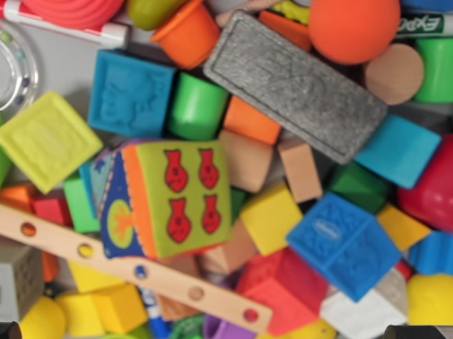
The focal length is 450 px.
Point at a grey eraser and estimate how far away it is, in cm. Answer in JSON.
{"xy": [295, 83], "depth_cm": 32.2}
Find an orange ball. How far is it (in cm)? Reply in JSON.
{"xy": [354, 29], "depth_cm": 29.6}
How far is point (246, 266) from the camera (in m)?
0.426
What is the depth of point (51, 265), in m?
0.426
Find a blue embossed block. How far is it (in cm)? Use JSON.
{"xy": [344, 242], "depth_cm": 33.1}
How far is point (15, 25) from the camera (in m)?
0.368
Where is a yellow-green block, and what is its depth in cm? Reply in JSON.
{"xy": [47, 140], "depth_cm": 34.0}
